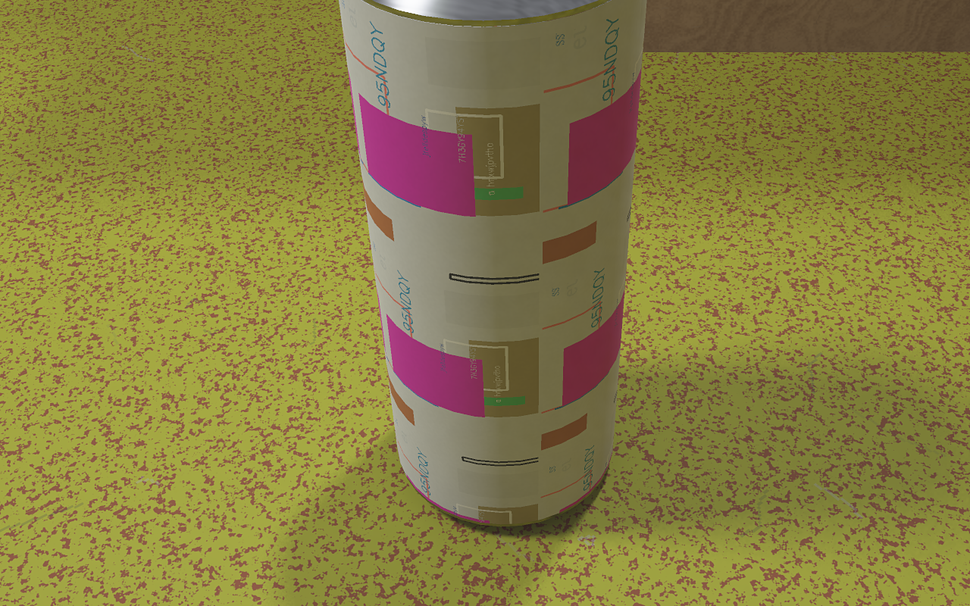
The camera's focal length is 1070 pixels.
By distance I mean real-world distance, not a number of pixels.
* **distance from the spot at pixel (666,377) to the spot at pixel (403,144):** 12.8 cm
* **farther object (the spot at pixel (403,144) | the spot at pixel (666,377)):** the spot at pixel (666,377)
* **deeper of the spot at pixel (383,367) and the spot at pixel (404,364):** the spot at pixel (383,367)
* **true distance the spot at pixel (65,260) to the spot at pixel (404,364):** 15.5 cm
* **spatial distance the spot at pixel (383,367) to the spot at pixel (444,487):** 5.7 cm
